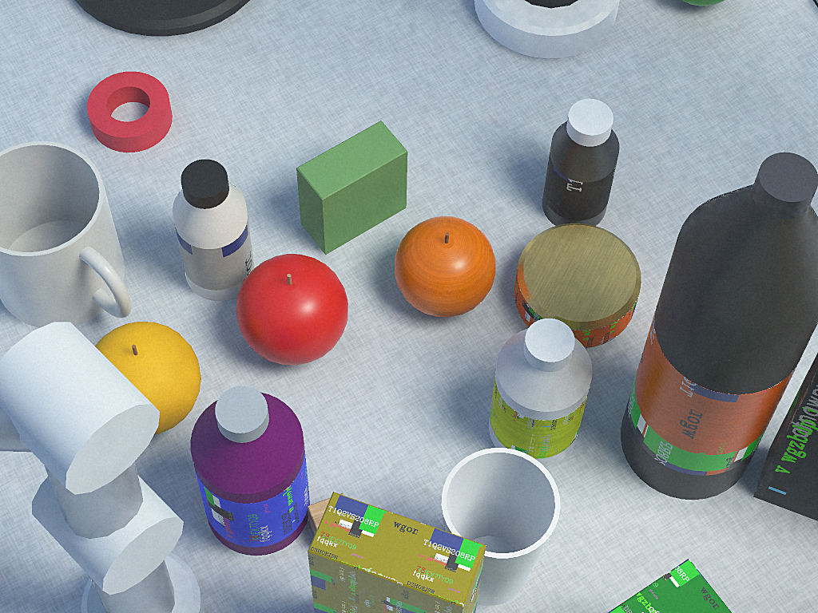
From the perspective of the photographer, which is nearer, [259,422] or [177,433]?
[259,422]

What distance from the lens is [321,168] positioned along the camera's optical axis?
1.090 metres

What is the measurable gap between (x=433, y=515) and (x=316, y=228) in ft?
0.726

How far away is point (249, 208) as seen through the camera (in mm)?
1159

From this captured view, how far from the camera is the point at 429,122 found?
119.9 centimetres

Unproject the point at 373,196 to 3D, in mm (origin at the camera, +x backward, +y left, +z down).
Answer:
(-1117, 25, -76)

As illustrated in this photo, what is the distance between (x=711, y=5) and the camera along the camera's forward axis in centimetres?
123.8

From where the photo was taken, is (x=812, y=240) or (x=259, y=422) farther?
(x=259, y=422)

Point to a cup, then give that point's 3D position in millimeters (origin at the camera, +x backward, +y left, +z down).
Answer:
[502, 516], at (-1009, -58, 132)

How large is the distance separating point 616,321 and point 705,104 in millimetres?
224

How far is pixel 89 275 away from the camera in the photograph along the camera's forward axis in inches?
42.11

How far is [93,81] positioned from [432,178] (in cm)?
27.0

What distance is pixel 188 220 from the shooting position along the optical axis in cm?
104.6

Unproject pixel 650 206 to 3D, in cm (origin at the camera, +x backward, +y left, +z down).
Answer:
(-116.5, -17.5, -7.3)

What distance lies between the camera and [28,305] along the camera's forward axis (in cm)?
108.2

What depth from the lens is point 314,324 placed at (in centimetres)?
104.7

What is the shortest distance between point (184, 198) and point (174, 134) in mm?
160

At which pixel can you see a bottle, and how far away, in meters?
[581,165], 1.086 meters

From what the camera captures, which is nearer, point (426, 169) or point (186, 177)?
point (186, 177)
